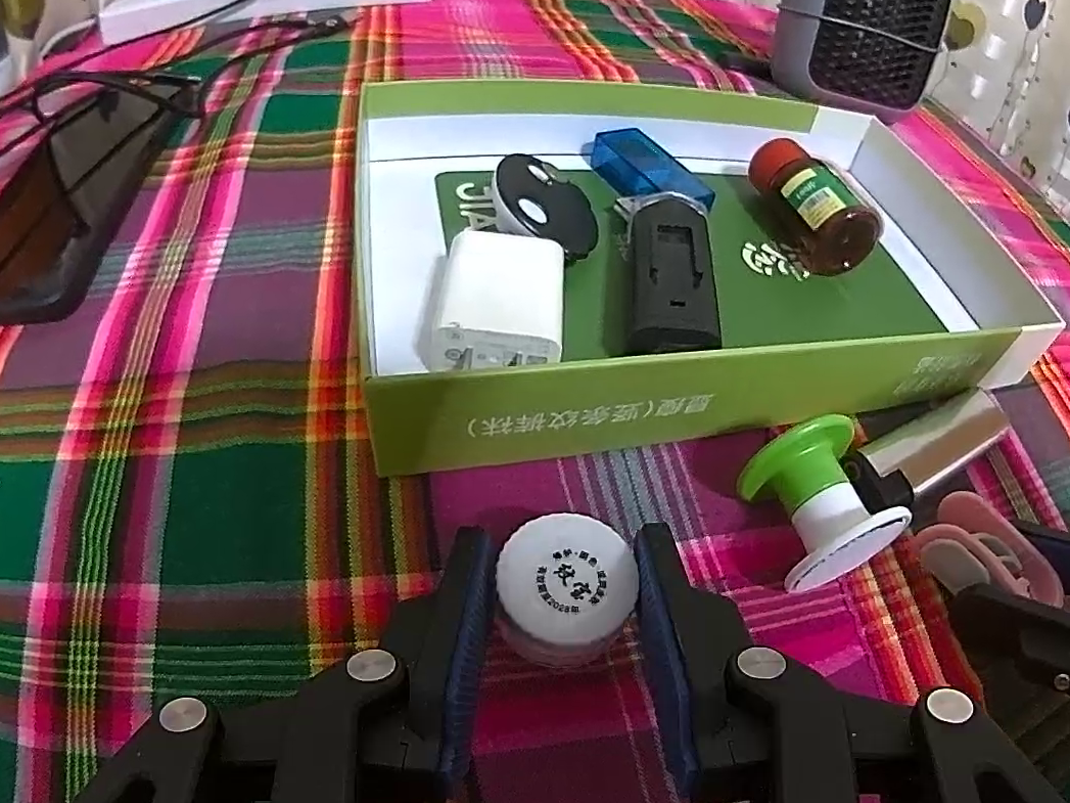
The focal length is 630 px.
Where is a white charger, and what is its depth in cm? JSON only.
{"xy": [498, 301], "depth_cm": 15.9}
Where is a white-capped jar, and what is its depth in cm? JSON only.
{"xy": [566, 592], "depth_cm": 10.9}
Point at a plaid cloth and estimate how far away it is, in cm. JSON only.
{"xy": [99, 505], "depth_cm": 12.6}
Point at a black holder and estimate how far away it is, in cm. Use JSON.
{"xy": [668, 280], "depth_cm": 17.5}
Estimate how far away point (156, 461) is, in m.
0.137
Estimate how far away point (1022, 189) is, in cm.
36.0
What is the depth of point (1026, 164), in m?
0.745
